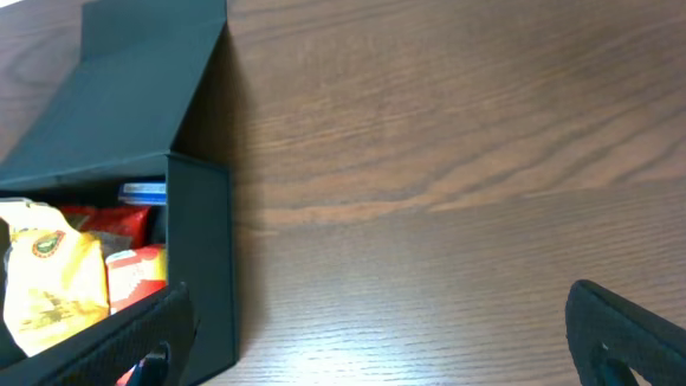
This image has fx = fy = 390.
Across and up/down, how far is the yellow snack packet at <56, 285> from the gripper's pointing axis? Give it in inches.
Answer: left by 10.5 in, then down by 5.8 in
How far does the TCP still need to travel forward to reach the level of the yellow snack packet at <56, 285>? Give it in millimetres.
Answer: 175 mm
